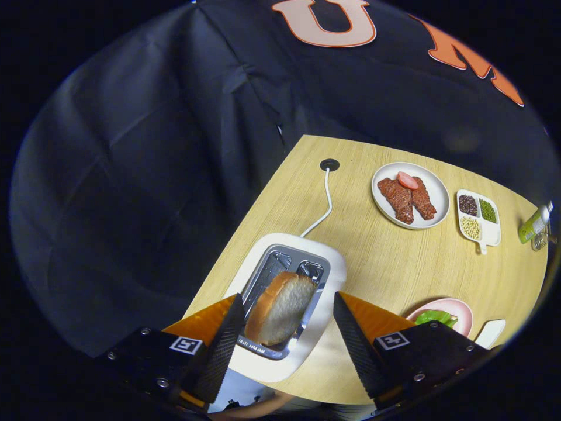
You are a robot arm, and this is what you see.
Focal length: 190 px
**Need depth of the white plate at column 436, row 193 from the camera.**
36.6 cm

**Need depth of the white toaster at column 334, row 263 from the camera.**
20.3 cm

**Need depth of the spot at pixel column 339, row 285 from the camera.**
18.9 cm

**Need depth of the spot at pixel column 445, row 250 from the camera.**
29.4 cm

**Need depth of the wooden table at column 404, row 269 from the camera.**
31.0 cm

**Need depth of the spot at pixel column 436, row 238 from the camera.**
31.8 cm

